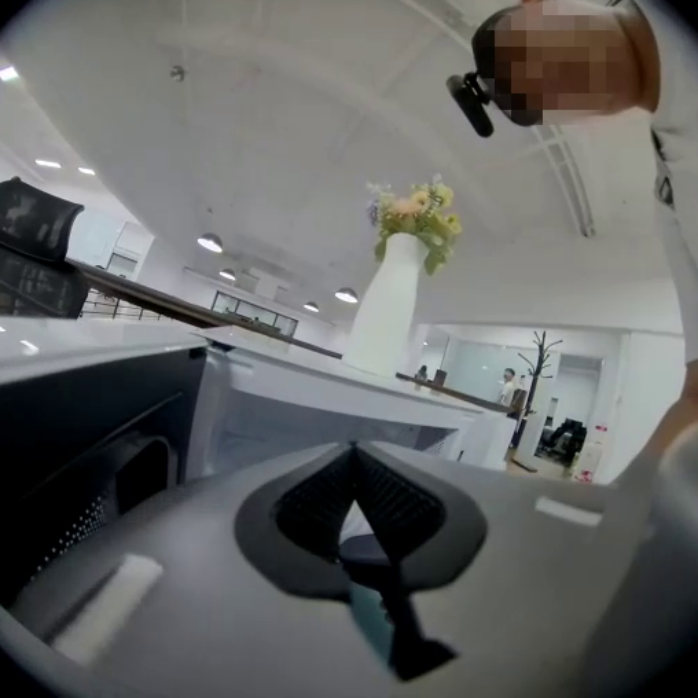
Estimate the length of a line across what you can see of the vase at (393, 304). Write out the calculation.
Real span ≈ 8.3 cm
Opposite edges: (364, 295), (413, 310)
Apparent span = √((413 - 364)² + (310 - 295)²) = 51 px
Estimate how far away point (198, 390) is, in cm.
11.3
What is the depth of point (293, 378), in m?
0.149
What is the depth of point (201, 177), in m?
2.625
